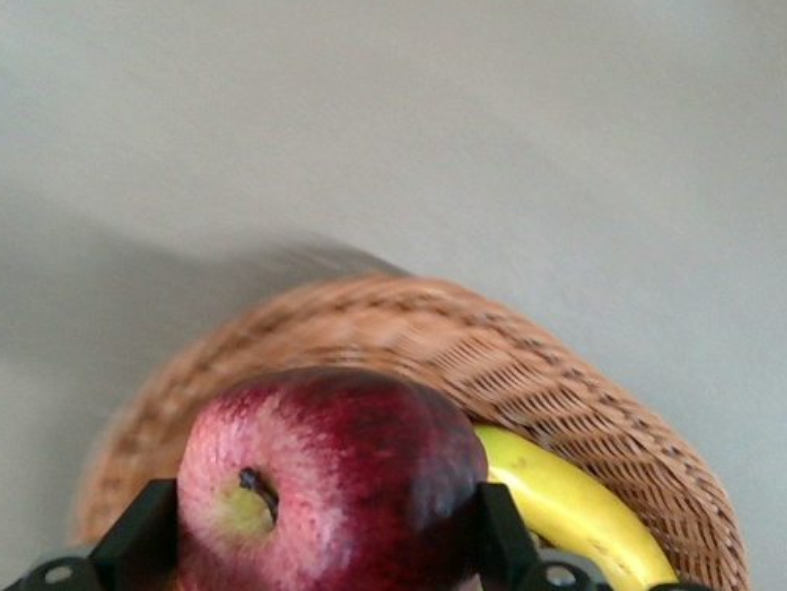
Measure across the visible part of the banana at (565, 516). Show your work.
Real size ≈ 3.7 cm
Endpoints: (548, 540), (592, 479)
Size in pixels = sqrt((592 - 548)^2 + (540 - 479)^2) = 75 px
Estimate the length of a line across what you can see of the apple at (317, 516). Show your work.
Real size ≈ 6.5 cm
Endpoints: (178, 516), (474, 516)
Size in pixels = 474 - 178 = 296 px
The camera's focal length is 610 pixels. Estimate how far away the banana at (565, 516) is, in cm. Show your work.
Depth = focal length * real size / size in pixels = 610 * 3.7 / 75 = 30.1 cm
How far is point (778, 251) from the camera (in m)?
0.362
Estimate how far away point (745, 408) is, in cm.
37.4
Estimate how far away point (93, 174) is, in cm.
26.8
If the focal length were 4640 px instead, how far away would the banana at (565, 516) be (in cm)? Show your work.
Depth = focal length * real size / size in pixels = 4640 * 3.7 / 75 = 228.9 cm
